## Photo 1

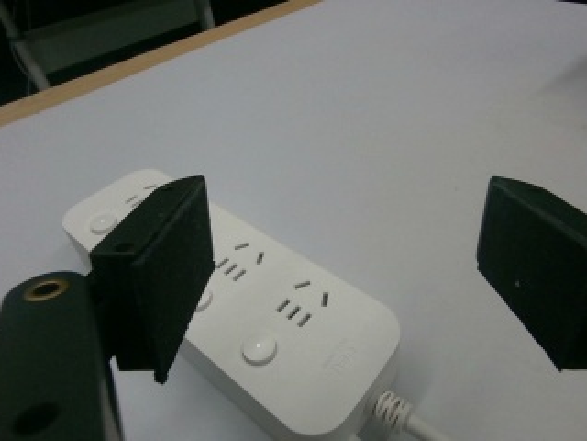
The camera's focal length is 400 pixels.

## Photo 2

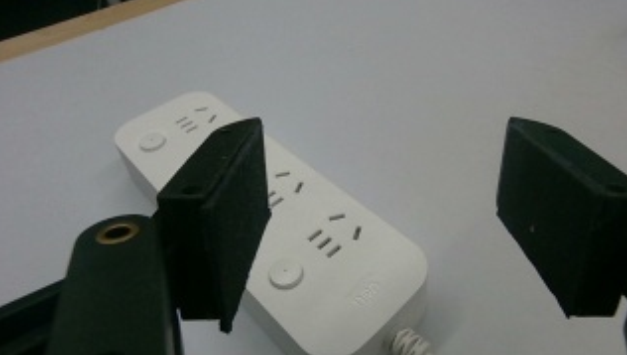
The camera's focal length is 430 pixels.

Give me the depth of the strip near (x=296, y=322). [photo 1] About 0.180 m.
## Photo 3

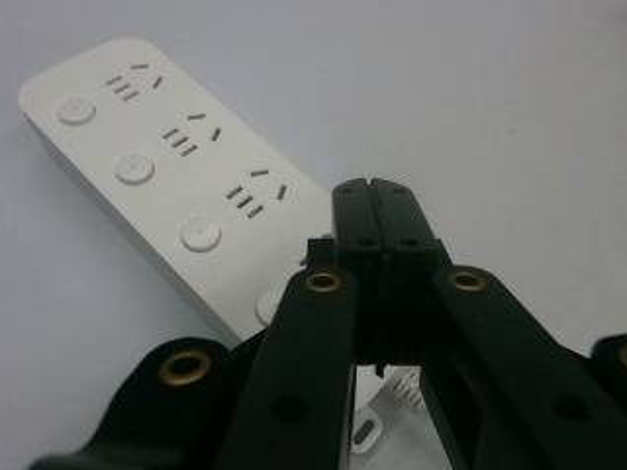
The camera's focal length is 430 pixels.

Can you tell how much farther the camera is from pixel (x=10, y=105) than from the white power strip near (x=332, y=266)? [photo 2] About 0.169 m.
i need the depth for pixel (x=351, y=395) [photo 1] About 0.154 m.
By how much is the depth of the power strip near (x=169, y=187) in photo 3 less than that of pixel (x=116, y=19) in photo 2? 0.297 m.
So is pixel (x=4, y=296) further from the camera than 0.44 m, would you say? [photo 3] Nope.
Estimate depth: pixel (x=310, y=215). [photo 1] About 0.273 m.
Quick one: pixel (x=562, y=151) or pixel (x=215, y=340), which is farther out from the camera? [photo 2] Pixel (x=215, y=340).
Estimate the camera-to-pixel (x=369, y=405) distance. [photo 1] About 0.163 m.
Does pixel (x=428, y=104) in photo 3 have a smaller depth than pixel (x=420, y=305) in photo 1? Nope.
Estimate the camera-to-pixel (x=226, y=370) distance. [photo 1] About 0.165 m.
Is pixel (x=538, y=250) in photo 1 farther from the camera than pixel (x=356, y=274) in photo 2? Nope.
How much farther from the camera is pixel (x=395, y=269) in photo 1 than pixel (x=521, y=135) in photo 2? 0.138 m.
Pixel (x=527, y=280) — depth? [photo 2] About 0.207 m.
